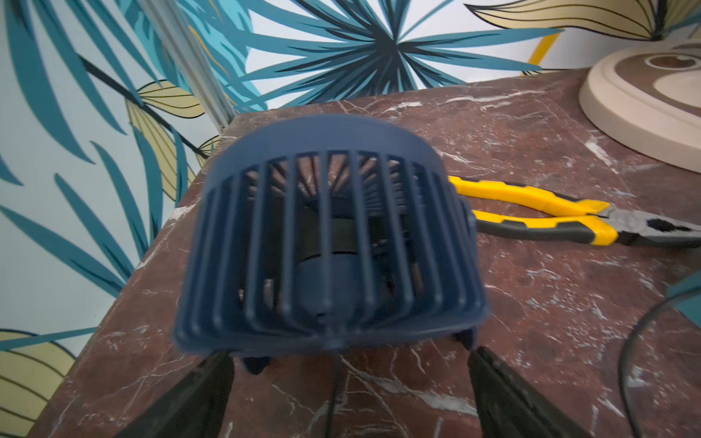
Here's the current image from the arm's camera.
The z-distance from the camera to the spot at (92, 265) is 270 mm.
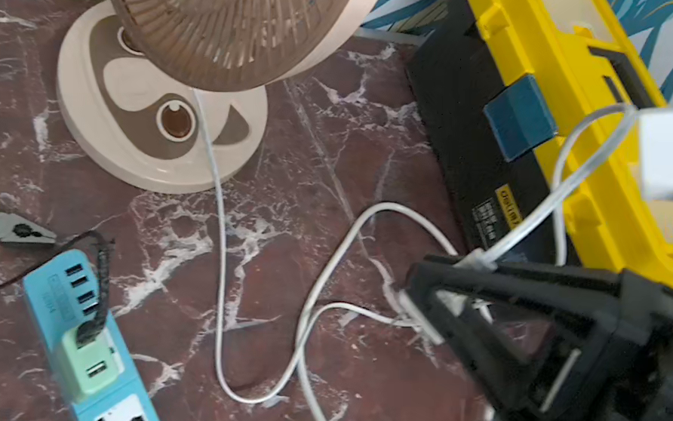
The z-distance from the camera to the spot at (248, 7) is 313 mm.
